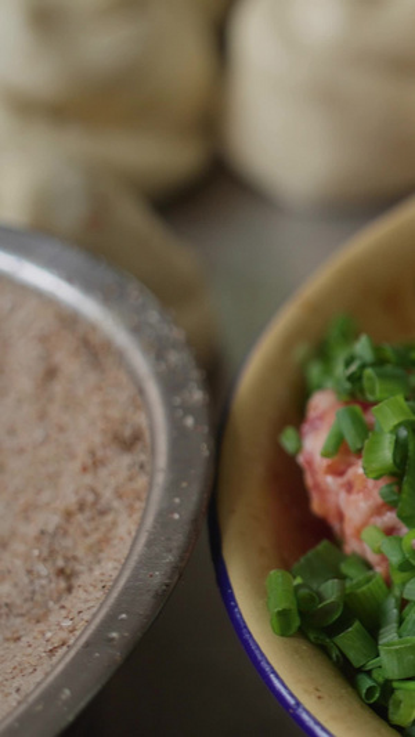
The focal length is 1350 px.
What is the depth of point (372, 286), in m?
0.28
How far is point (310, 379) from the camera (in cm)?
26.1
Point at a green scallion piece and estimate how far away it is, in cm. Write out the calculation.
Location: (282, 603)
Opposite edges: (277, 568), (287, 636)
Span in pixels = sqrt((287 - 277)**2 + (636 - 568)**2) = 69 px
Actual span ~ 1.1 cm
Distance from the camera = focal length * actual span / span in pixels = 1350 * 1.1 / 69 = 21.5 cm
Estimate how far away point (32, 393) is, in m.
0.26
